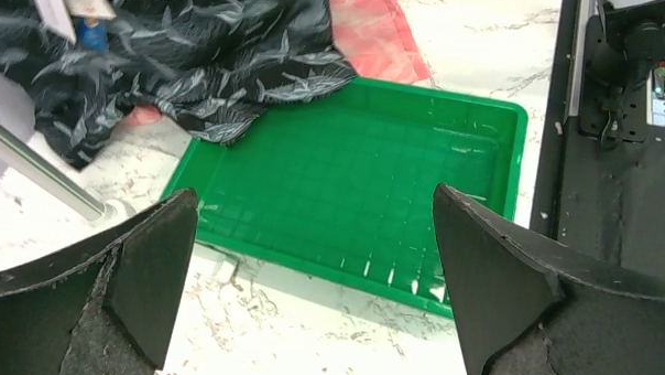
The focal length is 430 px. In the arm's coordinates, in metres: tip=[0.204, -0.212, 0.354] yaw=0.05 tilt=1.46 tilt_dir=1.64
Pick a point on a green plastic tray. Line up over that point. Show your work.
Green plastic tray: at (324, 191)
Spot straight below the gripper: (385, 347)
Gap right in the image ≈ -0.060 m
Gap up in the image ≈ 0.176 m
Image right, in the arm's axes = (cos(yaw), sin(yaw)) = (cos(0.05), sin(0.05)) = (0.999, 0.050)
Image up, in the arm's axes = (-sin(yaw), cos(yaw)) = (-0.050, 0.999)
Move = gap right * image right + gap up * image up = -0.060 * (0.999, 0.050) + 0.176 * (-0.050, 0.999) = (-0.069, 0.173) m
Goal = tip + move = (0.204, -0.212) + (-0.069, 0.173) = (0.135, -0.039) m
Length of the move = sqrt((-0.069)^2 + 0.173^2) = 0.186 m
Lined up before the move (within 0.02 m)? 0.186 >= 0.02, so no
